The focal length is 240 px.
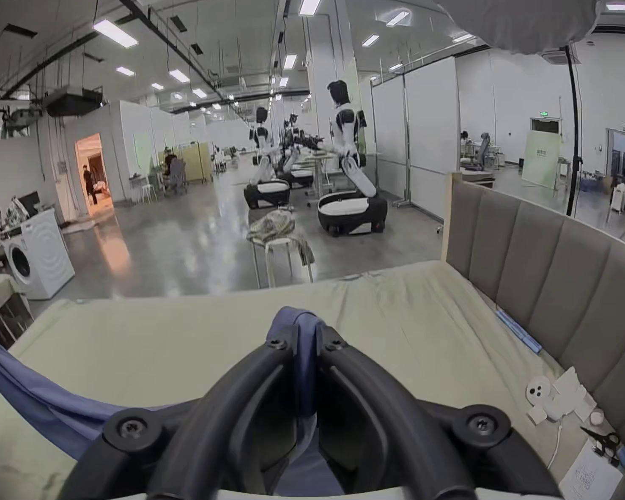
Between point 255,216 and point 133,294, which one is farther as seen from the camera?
point 255,216

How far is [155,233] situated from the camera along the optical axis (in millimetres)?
3218

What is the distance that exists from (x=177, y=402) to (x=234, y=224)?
2992 mm

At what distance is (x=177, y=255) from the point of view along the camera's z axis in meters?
2.426

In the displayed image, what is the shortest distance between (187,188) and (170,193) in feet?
1.922

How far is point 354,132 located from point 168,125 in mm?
7060

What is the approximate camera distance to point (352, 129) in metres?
1.972

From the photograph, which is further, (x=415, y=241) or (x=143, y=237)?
(x=143, y=237)

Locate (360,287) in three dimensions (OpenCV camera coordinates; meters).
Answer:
(0.178, 0.139, 0.873)

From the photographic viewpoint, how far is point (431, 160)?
8.008 ft

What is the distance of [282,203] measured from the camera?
145.35 inches

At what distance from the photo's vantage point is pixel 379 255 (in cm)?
203.4

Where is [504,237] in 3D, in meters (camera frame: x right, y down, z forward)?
(0.595, -0.025, 0.595)

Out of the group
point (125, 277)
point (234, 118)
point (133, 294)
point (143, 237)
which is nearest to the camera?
point (133, 294)

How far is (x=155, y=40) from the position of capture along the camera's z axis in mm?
4192

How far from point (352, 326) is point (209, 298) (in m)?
0.538

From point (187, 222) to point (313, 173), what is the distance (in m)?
2.671

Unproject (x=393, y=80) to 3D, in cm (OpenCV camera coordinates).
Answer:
(115.1, -232.3, 267.6)

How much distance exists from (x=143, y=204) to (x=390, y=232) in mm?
6288

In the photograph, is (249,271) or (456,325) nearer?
(456,325)

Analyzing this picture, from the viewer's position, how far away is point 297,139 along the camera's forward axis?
196.3cm

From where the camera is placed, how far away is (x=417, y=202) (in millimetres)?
2948

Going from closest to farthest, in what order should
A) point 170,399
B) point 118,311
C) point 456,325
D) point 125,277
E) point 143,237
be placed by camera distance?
point 170,399, point 456,325, point 118,311, point 125,277, point 143,237
